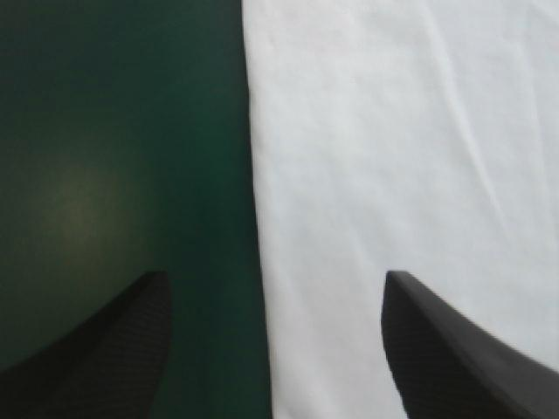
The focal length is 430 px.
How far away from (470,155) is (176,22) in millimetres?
126

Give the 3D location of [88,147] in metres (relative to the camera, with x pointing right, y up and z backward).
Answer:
(-0.073, 0.016, -0.170)

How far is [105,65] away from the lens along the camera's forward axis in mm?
165

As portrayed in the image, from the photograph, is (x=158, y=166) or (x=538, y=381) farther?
(x=158, y=166)

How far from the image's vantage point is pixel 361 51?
0.549 feet

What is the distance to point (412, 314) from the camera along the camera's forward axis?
3.82 inches

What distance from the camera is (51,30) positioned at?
16.3 cm

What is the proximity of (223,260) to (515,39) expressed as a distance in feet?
0.476

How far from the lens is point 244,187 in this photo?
174 mm

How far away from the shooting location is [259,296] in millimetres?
181

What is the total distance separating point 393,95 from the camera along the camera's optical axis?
17.1 centimetres

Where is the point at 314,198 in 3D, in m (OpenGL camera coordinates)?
(0.016, -0.004, -0.173)

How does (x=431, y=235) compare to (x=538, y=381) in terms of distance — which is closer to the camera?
(x=538, y=381)

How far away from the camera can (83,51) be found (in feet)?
0.538

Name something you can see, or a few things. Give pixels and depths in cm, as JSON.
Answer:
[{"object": "teal-green cover", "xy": [106, 131], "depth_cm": 16.9}, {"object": "white T-shirt", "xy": [402, 157], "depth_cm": 17.4}]

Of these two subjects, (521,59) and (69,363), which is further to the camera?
(521,59)

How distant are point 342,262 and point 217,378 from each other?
0.073 meters

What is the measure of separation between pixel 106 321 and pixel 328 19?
13.1 cm
